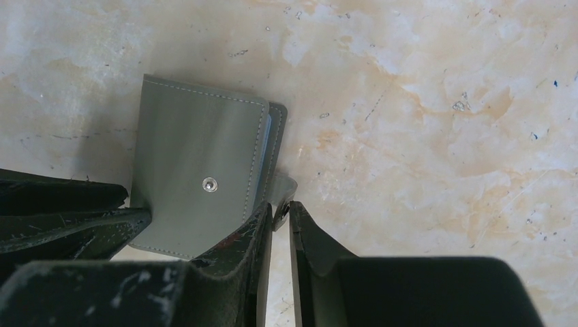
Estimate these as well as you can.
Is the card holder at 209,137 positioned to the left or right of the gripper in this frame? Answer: left
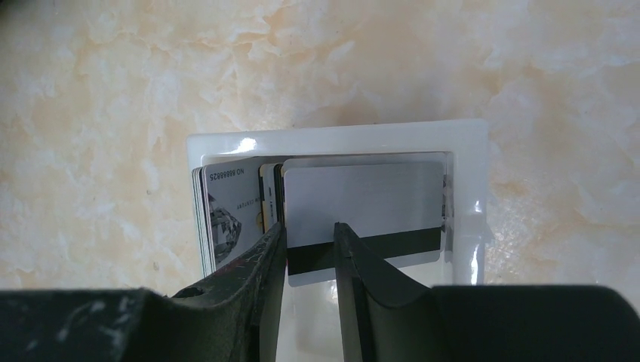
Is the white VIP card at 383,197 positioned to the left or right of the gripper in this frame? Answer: right
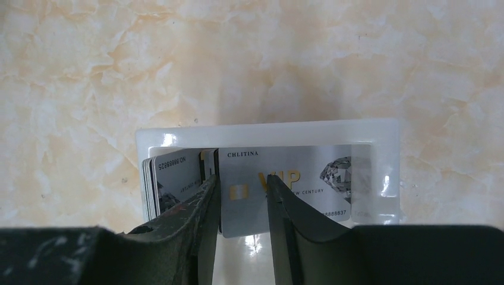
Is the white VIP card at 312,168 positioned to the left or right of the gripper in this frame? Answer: right
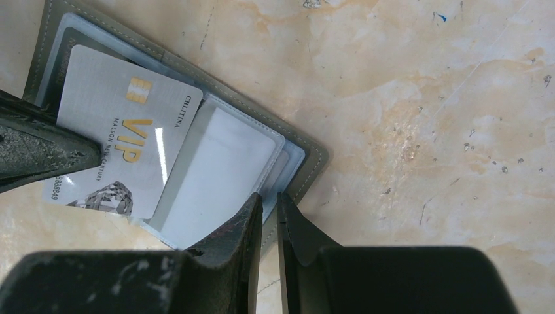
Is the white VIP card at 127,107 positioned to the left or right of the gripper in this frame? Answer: left
